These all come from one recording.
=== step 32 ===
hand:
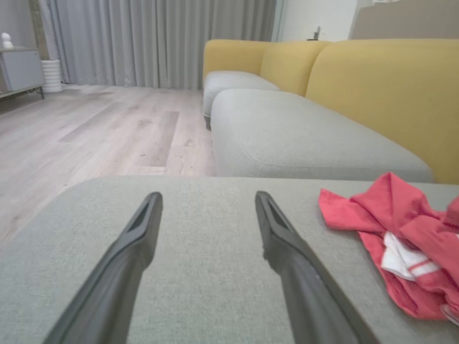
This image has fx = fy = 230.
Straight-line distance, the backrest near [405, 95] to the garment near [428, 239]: 32.6 inches.
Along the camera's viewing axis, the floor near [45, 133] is 59.7 inches out.
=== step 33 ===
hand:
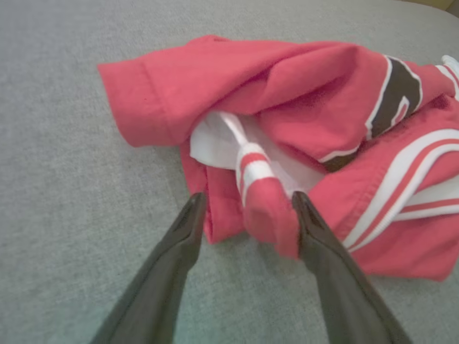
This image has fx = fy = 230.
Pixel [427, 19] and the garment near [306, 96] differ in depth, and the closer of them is the garment near [306, 96].
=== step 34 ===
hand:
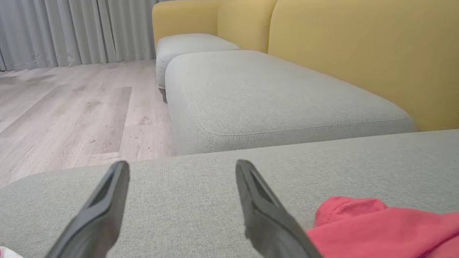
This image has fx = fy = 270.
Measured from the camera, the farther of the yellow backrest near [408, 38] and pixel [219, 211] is the yellow backrest near [408, 38].
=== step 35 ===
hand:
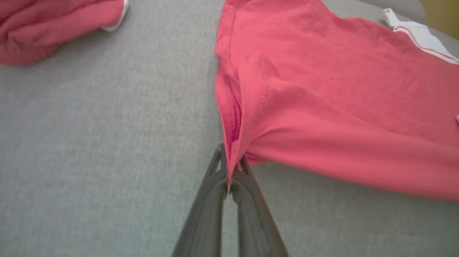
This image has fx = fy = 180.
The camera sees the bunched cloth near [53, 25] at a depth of 5.1 inches.
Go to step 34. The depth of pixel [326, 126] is 25.9 inches.
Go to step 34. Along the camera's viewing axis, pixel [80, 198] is 12.6 inches out.
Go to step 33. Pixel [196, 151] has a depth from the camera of 4.7 inches.
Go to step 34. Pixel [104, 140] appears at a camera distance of 50.8 inches.
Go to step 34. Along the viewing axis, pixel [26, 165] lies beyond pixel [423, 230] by 33.1 inches.
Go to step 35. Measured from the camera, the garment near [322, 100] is 6.2 inches away.
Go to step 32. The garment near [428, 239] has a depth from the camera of 9.1 inches.
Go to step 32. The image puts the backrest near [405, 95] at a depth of 33.9 inches.
